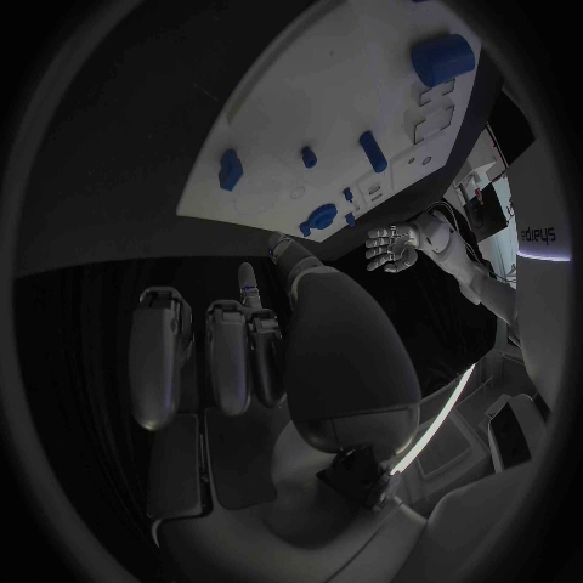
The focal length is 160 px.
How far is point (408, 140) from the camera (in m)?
0.16
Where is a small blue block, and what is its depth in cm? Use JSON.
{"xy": [231, 169], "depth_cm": 11.7}
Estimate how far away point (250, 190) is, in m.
0.18
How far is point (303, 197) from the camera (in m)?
0.24
